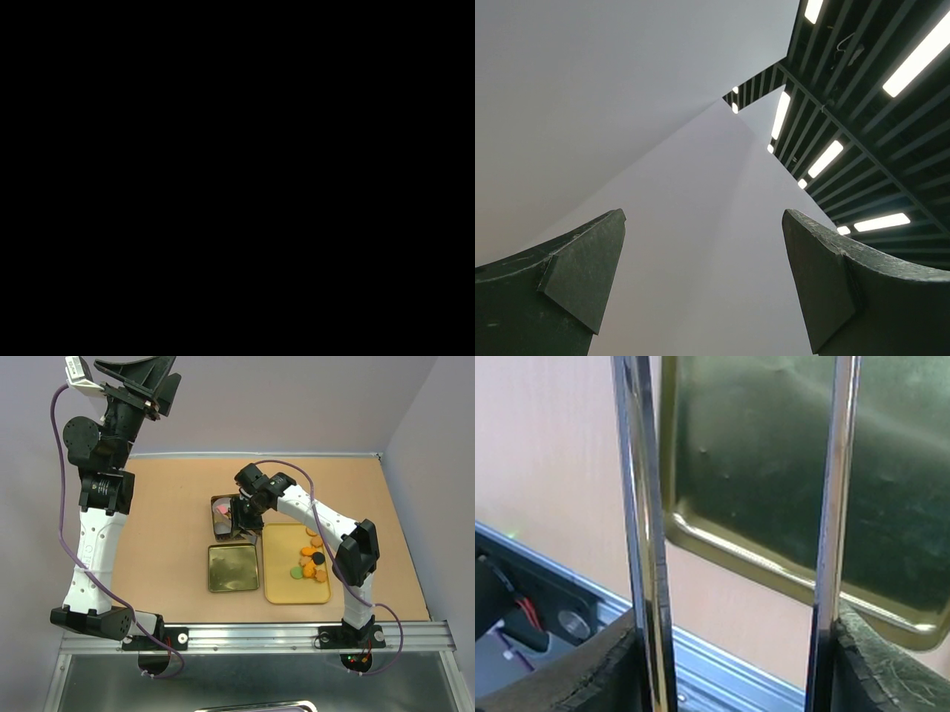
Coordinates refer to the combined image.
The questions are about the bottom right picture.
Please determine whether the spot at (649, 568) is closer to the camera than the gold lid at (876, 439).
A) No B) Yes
B) Yes
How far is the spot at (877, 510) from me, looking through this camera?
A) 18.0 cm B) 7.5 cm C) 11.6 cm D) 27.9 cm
D) 27.9 cm
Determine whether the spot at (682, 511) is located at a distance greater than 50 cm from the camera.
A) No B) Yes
A) No
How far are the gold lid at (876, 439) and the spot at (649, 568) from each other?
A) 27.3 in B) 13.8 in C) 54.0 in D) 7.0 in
D) 7.0 in
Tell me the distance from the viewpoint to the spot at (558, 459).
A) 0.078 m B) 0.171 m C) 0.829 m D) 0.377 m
D) 0.377 m
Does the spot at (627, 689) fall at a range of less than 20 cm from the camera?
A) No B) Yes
B) Yes
